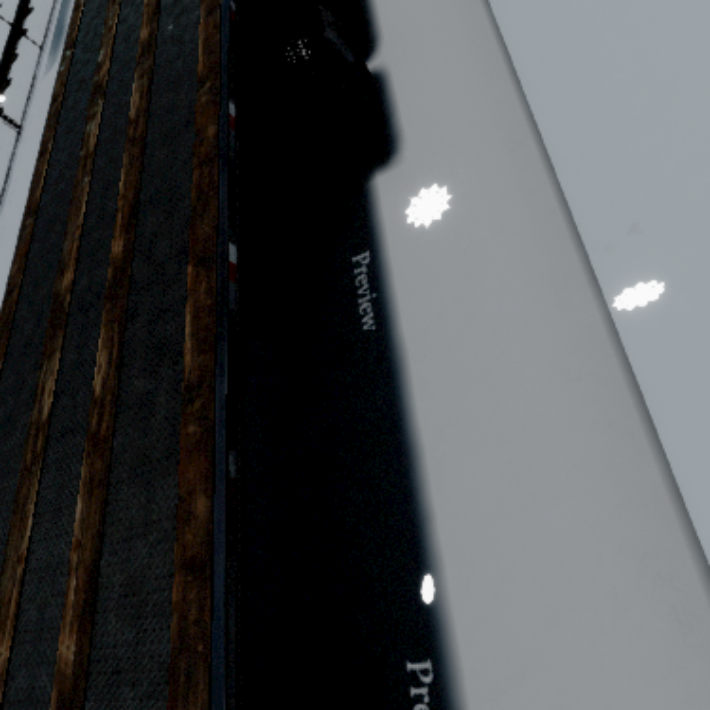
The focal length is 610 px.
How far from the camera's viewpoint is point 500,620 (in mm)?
3153

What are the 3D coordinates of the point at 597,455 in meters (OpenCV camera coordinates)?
(1.14, 0.46, 3.16)

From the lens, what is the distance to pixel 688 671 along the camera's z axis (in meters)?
2.73

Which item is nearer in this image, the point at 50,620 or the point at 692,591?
the point at 50,620

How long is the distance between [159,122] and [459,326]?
2.24 meters

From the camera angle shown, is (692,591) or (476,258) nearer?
(692,591)

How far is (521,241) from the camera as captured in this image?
3763 mm

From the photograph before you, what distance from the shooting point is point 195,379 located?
8.21 feet

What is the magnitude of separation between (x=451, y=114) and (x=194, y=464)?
3301 mm

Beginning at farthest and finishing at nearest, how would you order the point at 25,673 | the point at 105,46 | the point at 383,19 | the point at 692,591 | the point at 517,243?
the point at 383,19
the point at 105,46
the point at 517,243
the point at 692,591
the point at 25,673

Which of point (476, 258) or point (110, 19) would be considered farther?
point (110, 19)

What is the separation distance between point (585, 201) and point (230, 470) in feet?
7.05

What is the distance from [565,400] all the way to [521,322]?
51 cm

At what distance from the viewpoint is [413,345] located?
395 cm

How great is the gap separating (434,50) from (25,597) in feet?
15.1

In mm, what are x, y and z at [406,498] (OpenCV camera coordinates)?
(265, 801, 3609)

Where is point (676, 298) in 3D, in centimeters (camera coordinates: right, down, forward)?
(132, -26, 275)

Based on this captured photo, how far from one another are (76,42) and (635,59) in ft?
15.0

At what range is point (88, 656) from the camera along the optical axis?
7.53ft

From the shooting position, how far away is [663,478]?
2.99 meters

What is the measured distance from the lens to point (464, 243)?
3979 millimetres

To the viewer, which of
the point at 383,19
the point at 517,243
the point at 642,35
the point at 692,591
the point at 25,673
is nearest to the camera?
the point at 25,673

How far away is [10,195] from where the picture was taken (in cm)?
812
